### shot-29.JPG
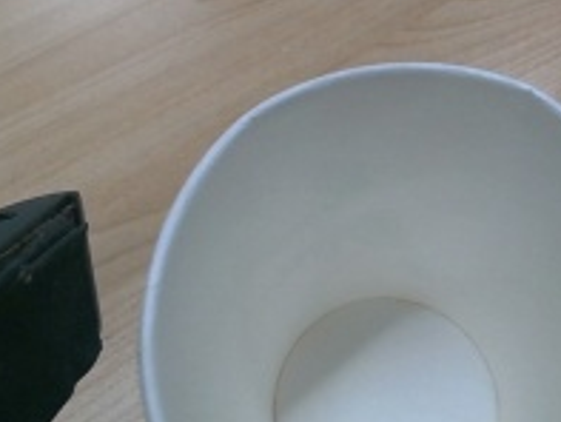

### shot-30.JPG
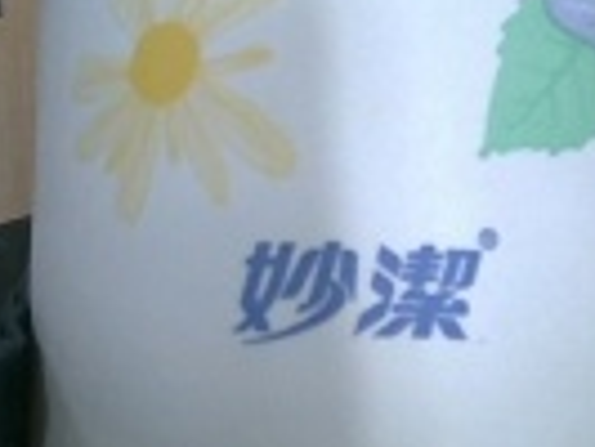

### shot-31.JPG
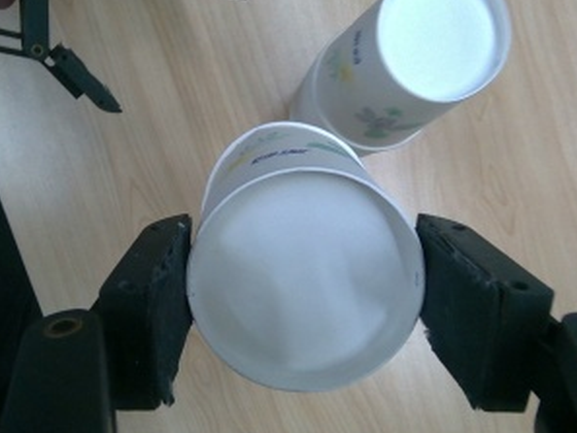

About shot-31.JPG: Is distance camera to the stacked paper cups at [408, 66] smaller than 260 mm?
Yes

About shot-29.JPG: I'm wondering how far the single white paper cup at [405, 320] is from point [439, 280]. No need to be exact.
19 mm

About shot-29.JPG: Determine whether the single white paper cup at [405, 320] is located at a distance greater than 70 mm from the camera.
Yes

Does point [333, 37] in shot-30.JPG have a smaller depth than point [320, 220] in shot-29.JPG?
Yes

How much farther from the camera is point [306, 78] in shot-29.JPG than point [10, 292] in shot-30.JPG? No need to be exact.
114 mm

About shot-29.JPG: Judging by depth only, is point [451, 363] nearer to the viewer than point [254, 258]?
No

